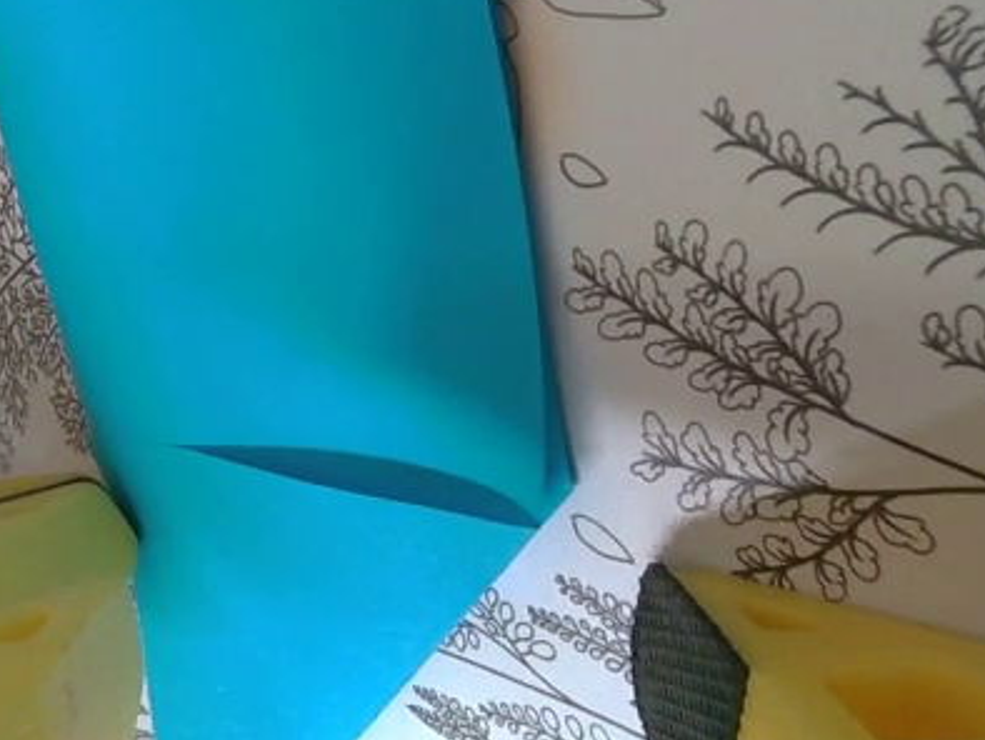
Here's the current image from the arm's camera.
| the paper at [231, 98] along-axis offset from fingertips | 3.8 centimetres |
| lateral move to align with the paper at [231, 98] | left by 1.8 centimetres |
